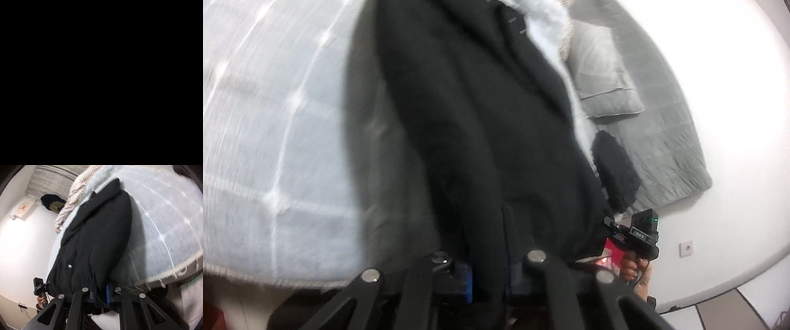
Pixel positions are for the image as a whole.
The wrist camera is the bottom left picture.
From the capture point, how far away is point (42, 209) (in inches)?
55.75

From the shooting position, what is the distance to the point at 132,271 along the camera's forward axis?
0.428 ft

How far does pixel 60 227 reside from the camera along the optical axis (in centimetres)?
108.6

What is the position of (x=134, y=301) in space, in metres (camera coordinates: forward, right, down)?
(0.058, 0.033, 0.052)

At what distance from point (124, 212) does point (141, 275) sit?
0.130 meters

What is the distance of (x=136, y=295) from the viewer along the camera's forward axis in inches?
2.55

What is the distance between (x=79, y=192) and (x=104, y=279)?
91.3cm

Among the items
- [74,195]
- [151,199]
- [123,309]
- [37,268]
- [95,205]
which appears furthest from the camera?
[37,268]

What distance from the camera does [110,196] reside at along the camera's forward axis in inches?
9.24

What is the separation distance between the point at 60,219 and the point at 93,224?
1.022 meters

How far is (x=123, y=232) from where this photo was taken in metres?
0.133

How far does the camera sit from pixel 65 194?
1.471 m

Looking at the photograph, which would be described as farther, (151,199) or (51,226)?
(51,226)

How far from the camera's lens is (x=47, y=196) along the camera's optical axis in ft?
4.375

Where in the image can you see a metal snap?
(69, 266)

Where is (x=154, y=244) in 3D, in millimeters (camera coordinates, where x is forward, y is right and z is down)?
(114, 92, -8)

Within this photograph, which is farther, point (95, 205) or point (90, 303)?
point (95, 205)

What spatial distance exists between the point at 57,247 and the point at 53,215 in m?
1.341
